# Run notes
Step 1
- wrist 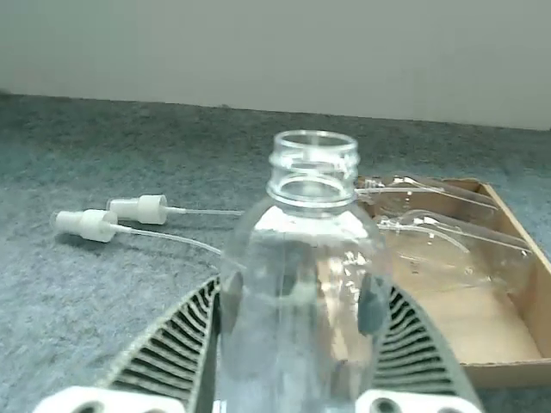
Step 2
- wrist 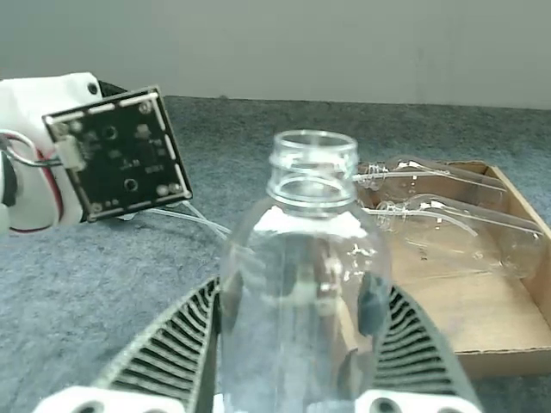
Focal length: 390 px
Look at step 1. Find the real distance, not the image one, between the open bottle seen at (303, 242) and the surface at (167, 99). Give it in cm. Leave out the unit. 42.1
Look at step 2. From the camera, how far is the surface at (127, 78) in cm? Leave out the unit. 44.9
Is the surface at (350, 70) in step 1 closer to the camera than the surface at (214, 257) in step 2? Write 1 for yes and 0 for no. 0
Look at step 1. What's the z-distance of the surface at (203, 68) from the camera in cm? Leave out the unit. 44.3
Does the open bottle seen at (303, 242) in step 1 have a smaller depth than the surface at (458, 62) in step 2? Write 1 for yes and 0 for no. 1
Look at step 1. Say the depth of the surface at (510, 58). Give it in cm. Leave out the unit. 43.8
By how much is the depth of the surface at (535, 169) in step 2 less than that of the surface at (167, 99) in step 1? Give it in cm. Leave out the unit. 8.1
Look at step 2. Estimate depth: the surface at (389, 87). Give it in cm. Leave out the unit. 46.3
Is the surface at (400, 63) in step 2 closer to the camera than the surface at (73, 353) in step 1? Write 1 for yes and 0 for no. 0
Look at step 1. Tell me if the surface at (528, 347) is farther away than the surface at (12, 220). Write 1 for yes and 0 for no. 0
